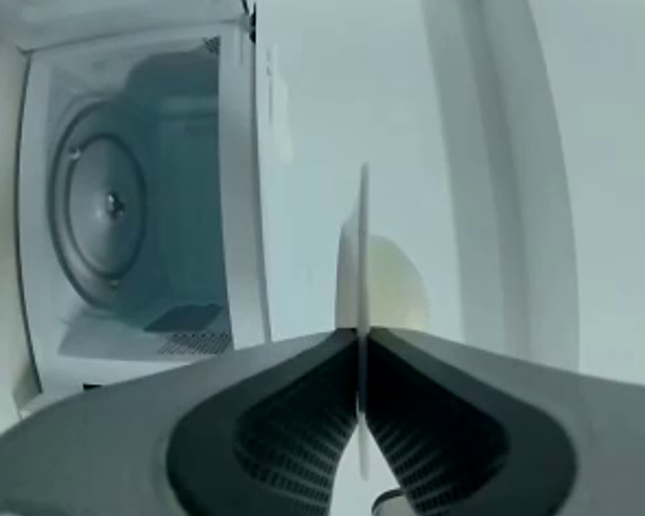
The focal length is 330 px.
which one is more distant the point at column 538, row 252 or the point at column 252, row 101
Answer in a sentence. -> The point at column 538, row 252 sits farther back.
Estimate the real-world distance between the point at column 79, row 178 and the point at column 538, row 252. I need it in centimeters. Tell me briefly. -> ~75.3 cm
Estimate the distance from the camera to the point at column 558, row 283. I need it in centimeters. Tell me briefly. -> Roughly 53.7 cm from the viewpoint.
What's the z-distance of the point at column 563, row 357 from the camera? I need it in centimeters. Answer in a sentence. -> I'd say 54.8 cm.
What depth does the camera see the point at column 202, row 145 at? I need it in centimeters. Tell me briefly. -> Looks like 51.7 cm.
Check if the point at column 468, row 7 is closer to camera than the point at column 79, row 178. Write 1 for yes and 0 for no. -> 0
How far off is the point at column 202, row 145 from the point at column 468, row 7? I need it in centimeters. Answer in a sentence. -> I get 67.4 cm.
